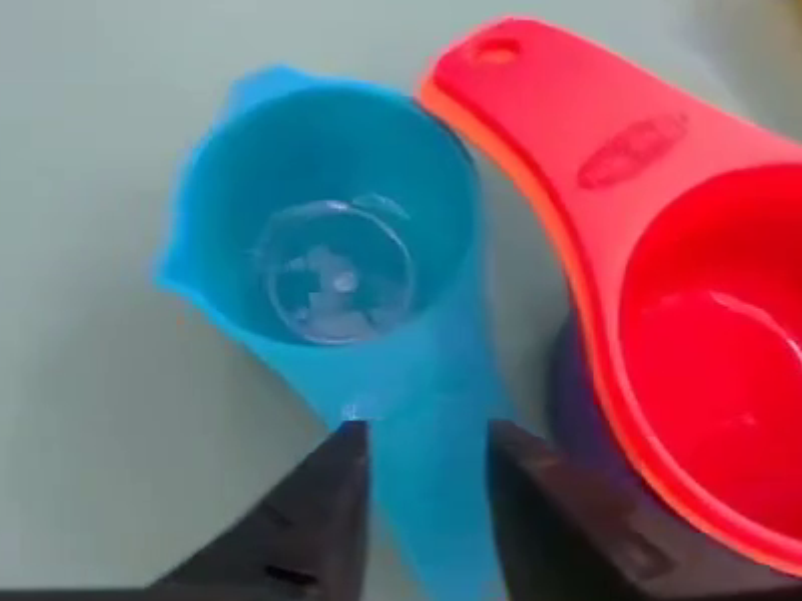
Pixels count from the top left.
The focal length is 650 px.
Depth aside, aligning with the light blue cup needs a move of 2.6 cm to the left and 1.6 cm up.
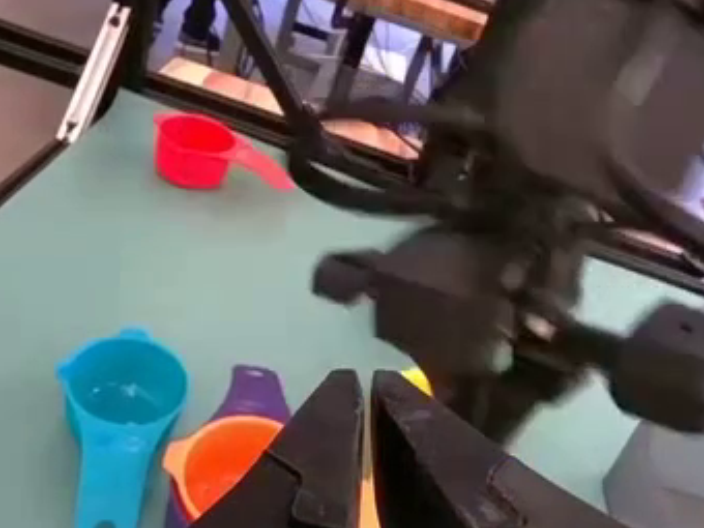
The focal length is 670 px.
Depth aside, aligning with the light-blue handle at (114, 458) needs a move of 11.6 cm to the left and 15.2 cm down.
